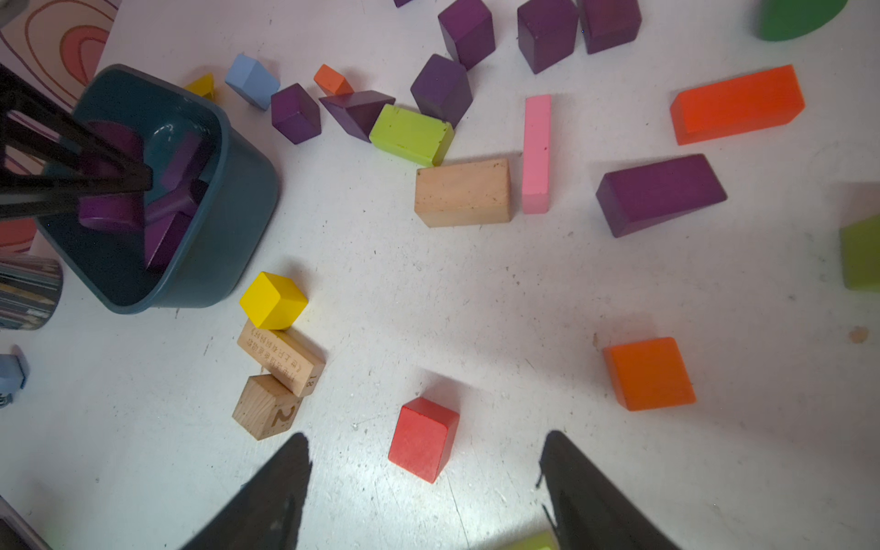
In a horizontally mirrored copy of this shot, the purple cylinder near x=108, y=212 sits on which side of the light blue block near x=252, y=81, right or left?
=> right
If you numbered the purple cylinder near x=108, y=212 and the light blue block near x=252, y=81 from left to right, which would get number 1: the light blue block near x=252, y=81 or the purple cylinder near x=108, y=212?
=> the purple cylinder
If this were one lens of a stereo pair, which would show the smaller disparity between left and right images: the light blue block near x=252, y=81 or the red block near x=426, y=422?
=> the light blue block
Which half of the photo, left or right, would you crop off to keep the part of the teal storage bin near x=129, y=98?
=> right
